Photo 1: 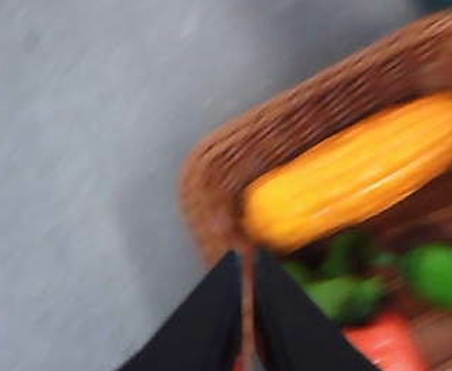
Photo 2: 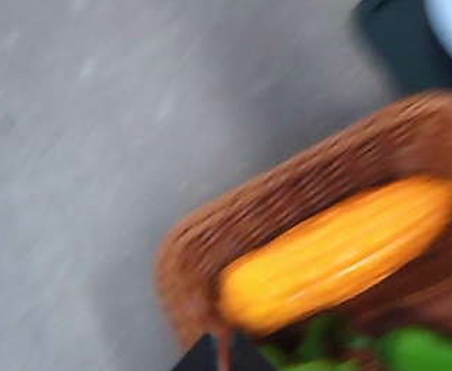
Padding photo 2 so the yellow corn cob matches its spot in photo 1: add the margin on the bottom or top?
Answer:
bottom
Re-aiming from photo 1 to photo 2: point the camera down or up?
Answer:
up
